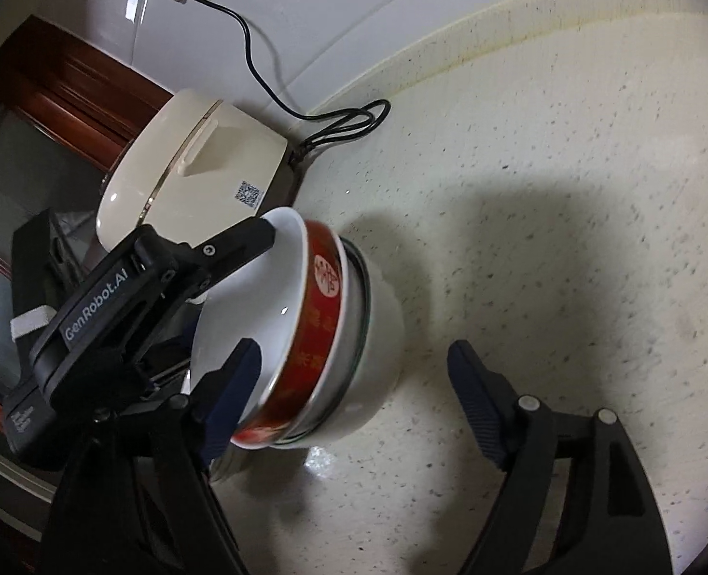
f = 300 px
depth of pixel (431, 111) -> 22.5 cm
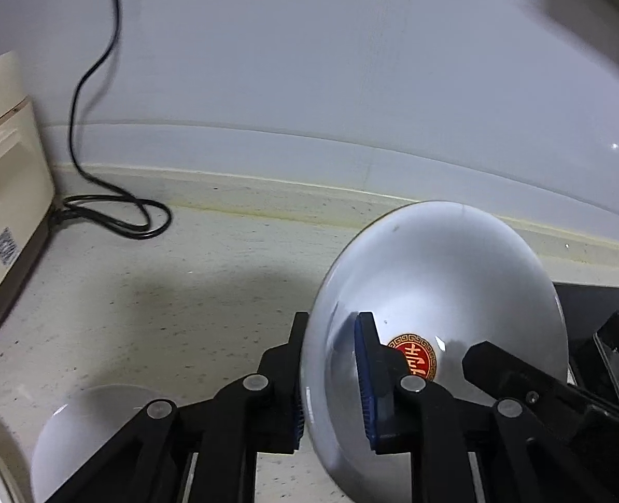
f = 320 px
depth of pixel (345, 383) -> 12.1 cm
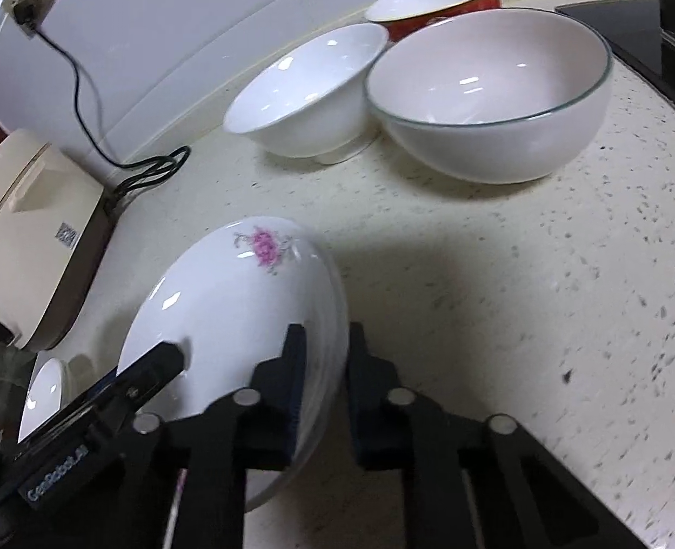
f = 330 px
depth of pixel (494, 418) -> 7.0 cm
